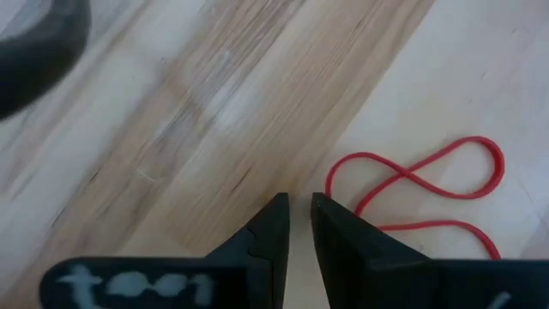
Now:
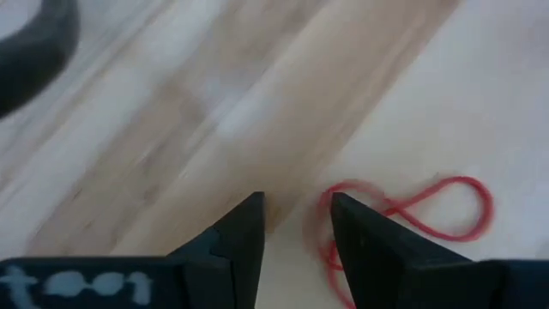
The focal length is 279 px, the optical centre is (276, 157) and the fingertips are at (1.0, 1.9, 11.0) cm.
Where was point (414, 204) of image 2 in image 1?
[426, 167]
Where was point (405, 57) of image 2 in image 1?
[408, 27]
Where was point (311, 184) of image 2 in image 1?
[321, 160]
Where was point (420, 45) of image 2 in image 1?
[420, 15]
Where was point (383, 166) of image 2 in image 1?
[391, 134]
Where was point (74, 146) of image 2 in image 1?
[85, 131]
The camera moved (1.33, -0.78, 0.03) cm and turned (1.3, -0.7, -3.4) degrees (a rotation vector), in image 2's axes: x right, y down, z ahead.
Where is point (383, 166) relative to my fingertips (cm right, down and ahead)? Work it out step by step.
Same point in image 1: (391, 134)
Lens distortion: small
Without the rotation = (391, 134) rotated by (-1.3, 0.7, 3.4) degrees = (396, 147)
Disparity in y = 147 - 166 = -19 px
Pixels from centre = 147 - 157 = -10 px
Depth = (focal length * move down - pixels from centre * move ahead) / disparity = (279 * (-0.78) - (-10) * 0.03) / (-19) = (-217.62 - (-0.3)) / (-19) = -217.32 / (-19) = 11.4 cm
Right of the camera = (x - centre x) * depth / focal length = (383 - 276) * 11.4 / 279 = 4.4 cm
Down from the camera = (y - centre y) * depth / focal length = (166 - 157) * 11.4 / 279 = 0.4 cm
From the fingertips = (right, down, depth) - fingertips = (4.4, 0.4, 11.4) - (1.0, 1.9, 11.0) = (3.4, -1.5, 0.4) cm
If I closed now, would that point be between the fingertips? maybe
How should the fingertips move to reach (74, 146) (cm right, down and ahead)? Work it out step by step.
Same point in image 1: (85, 131)
Lens distortion: small
Without the rotation = (85, 131) rotated by (-1.3, 0.7, 3.4) degrees = (92, 127)
Disparity in y = 127 - 146 = -19 px
Pixels from centre = 127 - 157 = -30 px
Depth = (focal length * move down - pixels from centre * move ahead) / disparity = (279 * (-0.78) - (-30) * 0.03) / (-19) = (-217.62 - (-0.9)) / (-19) = -216.72 / (-19) = 11.4 cm
Right of the camera ~ -8.4 cm
Down from the camera ~ -0.5 cm
From the fingertips = (right, down, depth) - fingertips = (-8.4, -0.5, 11.4) - (1.0, 1.9, 11.0) = (-9.4, -2.4, 0.4) cm
If I closed now, would that point be between the fingertips? no
